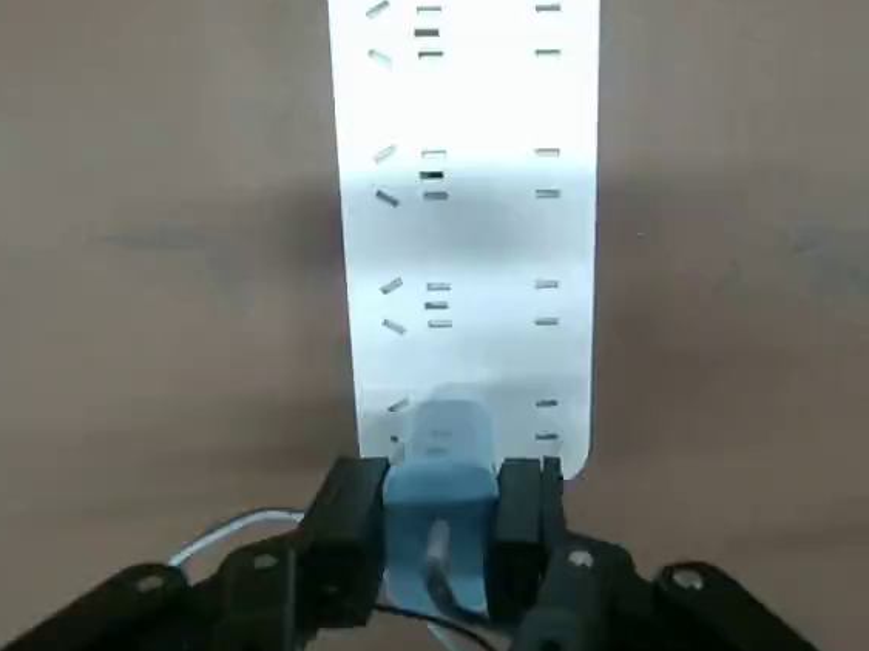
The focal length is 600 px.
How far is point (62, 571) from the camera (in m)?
0.236
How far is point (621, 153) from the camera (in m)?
0.204
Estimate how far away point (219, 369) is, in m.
0.217
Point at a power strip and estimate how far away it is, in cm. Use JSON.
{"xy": [465, 31], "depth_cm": 17.2}
